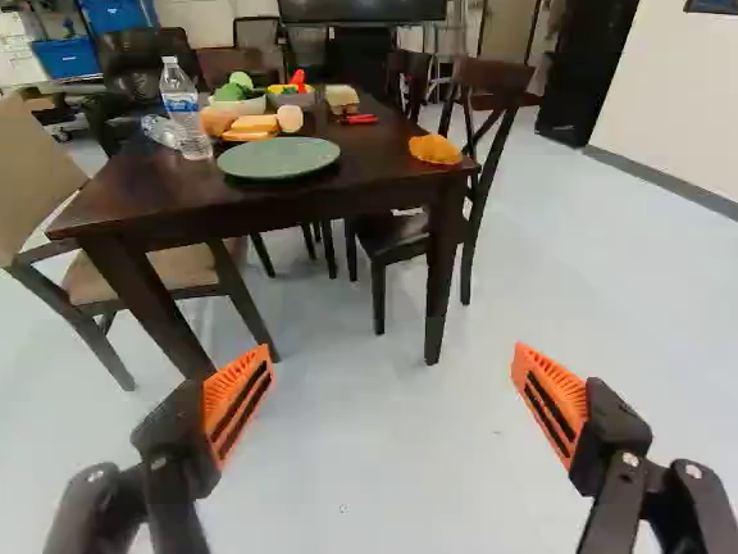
Seen from the camera, the point at 103,21 lies at a depth of 2.792 m.
Taking depth into account, the point at 461,530 and the point at 92,364 are 1.322 m apart.
The estimated depth of the counter at pixel 136,191 from the camera is 0.587 m.
The camera's distance to the green plate at pixel 277,158 comes out to 0.701 m.
